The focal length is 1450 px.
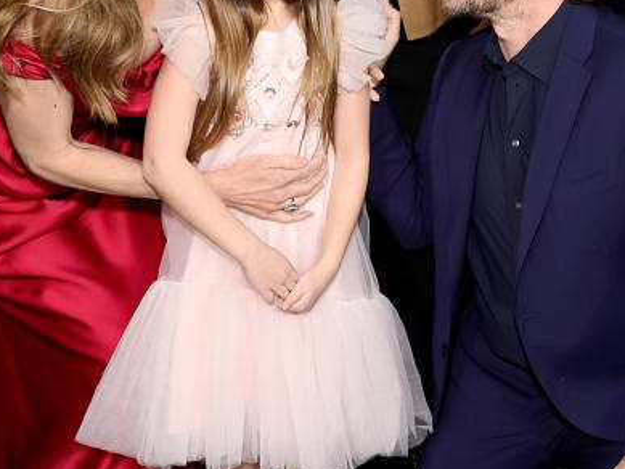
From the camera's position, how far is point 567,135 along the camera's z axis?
2310mm

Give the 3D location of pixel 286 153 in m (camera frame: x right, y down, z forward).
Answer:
(-0.04, -0.14, 2.44)

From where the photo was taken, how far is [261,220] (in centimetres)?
244

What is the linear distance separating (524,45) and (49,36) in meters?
0.78

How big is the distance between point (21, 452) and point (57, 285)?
0.38m

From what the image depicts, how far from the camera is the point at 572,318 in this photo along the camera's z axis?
240cm

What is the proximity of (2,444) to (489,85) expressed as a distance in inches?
44.1

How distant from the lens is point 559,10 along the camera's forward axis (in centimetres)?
237

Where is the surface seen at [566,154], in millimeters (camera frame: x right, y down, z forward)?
(402, -127, 2327)

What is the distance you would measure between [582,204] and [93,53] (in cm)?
84

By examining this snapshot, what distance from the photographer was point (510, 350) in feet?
8.40

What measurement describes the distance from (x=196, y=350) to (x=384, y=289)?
0.76 meters

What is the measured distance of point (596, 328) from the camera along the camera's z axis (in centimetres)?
241

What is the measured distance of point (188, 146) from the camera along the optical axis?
2410mm

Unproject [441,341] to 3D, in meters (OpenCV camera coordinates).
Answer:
(0.22, 0.19, 2.56)

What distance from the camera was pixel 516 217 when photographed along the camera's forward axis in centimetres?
243

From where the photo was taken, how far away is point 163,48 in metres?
2.44

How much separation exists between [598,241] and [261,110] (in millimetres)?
588
